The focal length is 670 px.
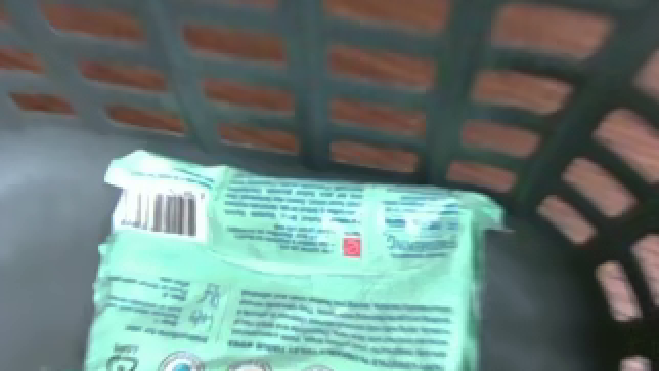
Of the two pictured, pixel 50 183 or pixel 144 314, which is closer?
pixel 144 314

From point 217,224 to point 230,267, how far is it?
14 millimetres

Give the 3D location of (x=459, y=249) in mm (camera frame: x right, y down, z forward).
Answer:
(36, 18, 182)

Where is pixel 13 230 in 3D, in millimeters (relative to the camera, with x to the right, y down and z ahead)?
(-103, 15, 220)

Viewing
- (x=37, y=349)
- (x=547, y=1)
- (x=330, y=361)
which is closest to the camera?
(x=547, y=1)

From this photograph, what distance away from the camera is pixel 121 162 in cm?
21.3

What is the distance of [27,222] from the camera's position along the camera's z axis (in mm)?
221

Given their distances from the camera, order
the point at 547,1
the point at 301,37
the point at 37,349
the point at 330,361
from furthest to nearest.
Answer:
the point at 37,349, the point at 330,361, the point at 301,37, the point at 547,1

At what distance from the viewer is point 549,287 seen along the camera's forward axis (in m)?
0.202

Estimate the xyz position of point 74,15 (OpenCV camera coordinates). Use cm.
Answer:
(-5.9, -4.0, 16.1)

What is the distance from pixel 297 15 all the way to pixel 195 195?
77 millimetres

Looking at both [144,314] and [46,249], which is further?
[46,249]

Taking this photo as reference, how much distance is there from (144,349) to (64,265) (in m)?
0.051

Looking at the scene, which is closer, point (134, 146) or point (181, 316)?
point (181, 316)

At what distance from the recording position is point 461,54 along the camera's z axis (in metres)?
0.145

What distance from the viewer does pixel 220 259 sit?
0.194 m

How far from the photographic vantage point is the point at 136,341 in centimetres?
18.4

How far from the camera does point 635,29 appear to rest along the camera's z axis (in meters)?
0.122

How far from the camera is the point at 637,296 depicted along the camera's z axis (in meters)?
0.171

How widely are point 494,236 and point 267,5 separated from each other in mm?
106

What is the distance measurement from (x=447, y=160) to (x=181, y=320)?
0.087 m

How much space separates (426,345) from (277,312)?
0.043 meters

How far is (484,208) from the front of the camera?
19.4 centimetres
